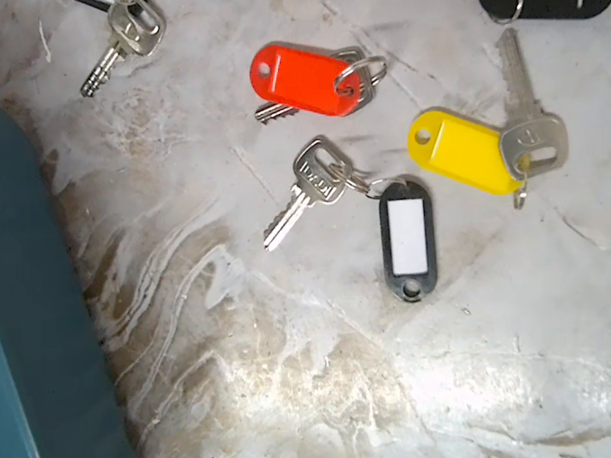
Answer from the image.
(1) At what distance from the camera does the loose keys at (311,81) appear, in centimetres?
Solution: 24 cm from the camera.
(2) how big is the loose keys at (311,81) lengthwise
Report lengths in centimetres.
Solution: 6 cm, roughly.
